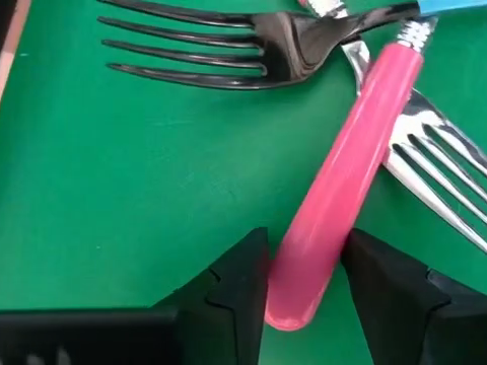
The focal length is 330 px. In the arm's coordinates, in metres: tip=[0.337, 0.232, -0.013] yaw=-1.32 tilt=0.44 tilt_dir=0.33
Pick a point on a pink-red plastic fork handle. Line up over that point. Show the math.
Pink-red plastic fork handle: at (331, 204)
Going straight down, the gripper lands at: (308, 242)
Error right in the image ≈ 0.005 m
Error up in the image ≈ 0.012 m
Image right, in the arm's axes = (cos(yaw), sin(yaw)) = (cos(-1.32), sin(-1.32)) = (0.248, -0.969)
Image up, in the arm's axes = (-sin(yaw), cos(yaw)) = (0.969, 0.248)
Move = error right * image right + error up * image up = 0.005 * (0.248, -0.969) + 0.012 * (0.969, 0.248) = (0.013, -0.002) m
New position = tip + move = (0.337, 0.232) + (0.013, -0.002) = (0.350, 0.230) m
Distance to move = sqrt(0.013^2 + (-0.002)^2) = 0.013 m
Lined up to begin with (within 0.02 m)? 0.013 < 0.02, so yes
